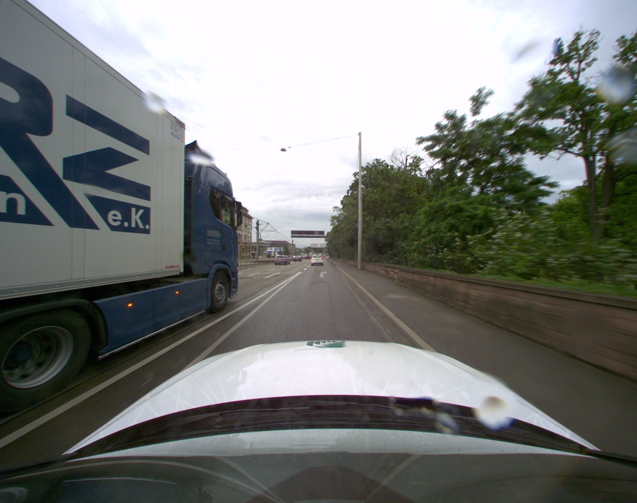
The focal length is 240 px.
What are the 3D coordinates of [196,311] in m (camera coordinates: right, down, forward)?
(-2.76, 1.32, 5.20)

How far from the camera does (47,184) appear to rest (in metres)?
2.43

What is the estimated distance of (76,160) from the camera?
275 cm

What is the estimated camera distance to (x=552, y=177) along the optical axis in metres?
10.4

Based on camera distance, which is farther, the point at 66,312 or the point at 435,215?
the point at 435,215

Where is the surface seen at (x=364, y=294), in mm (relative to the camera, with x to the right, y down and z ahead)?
(1476, 1542, 8478)

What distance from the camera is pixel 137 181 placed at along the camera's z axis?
141 inches

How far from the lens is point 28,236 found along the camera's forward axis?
2347mm

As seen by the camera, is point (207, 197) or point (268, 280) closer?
point (207, 197)

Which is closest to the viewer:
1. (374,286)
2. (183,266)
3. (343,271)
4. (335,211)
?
(183,266)

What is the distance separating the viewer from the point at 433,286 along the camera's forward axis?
23.6 feet

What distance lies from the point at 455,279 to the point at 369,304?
232cm

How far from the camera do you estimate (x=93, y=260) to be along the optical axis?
2962 millimetres

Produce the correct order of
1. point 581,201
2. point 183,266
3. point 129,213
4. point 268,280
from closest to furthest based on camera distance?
point 129,213 < point 183,266 < point 268,280 < point 581,201

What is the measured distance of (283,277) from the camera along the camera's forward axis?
14446 mm

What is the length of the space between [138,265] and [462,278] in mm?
6485

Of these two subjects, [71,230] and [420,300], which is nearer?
[71,230]

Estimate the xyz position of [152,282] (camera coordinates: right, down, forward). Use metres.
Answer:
(-2.61, 0.50, 3.65)

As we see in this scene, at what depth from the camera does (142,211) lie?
365cm

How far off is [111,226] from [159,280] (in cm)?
132

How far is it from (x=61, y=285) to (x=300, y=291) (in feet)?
22.8

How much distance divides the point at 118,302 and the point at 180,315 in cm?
147

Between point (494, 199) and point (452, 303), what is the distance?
19.2ft
